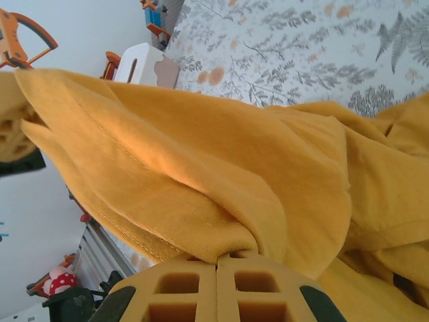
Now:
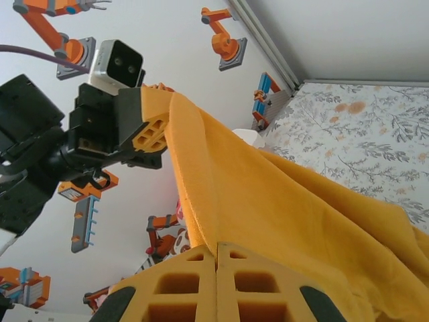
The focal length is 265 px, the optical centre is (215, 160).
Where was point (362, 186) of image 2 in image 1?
[273, 68]
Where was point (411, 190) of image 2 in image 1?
[322, 53]
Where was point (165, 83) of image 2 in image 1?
[3, 6]
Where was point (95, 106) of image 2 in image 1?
moved
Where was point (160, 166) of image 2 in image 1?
moved
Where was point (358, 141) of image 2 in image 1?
[261, 17]
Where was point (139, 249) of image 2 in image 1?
[72, 220]
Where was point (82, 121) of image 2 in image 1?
moved
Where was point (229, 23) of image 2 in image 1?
out of view
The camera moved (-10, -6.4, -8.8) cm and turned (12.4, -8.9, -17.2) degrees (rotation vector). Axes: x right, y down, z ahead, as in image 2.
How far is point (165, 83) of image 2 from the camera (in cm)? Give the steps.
In image 1: (3, 6)
Lens distortion: small
Corrected for the turn = (3, 6) rotated by (-12.4, 8.9, 17.2) degrees = (116, 45)
Shift in x = 116 - 165 = -49 px
Pixels from centre = 116 - 215 = -99 px
Depth = (focal length * move right - pixels from centre * move ahead) / shift = (265 * (-10) - (-99) * (-8.8)) / (-49) = (-2650 - 871.2) / (-49) = -3521.2 / (-49) = 71.9 cm
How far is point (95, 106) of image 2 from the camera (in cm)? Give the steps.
In image 1: it moved, so can't triangulate
Estimated depth ≈ 25.0 cm
